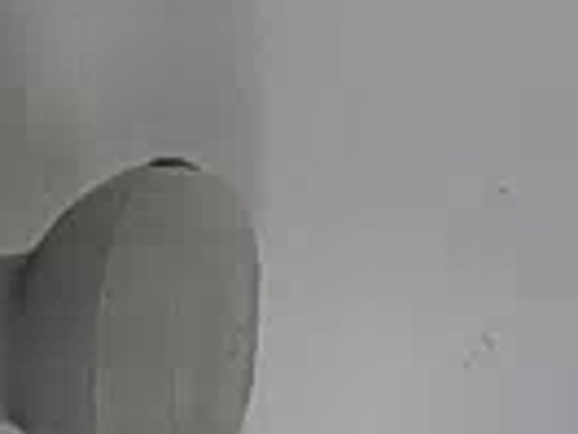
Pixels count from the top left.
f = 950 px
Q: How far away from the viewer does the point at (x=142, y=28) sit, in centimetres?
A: 26.3 cm
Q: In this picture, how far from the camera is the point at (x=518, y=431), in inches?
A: 13.6 in
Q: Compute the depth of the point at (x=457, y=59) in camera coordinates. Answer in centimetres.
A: 31.6 cm
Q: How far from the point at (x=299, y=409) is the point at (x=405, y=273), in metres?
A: 0.057 m
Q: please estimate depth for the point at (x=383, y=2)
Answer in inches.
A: 11.8 in
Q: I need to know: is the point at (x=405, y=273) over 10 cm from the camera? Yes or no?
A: Yes
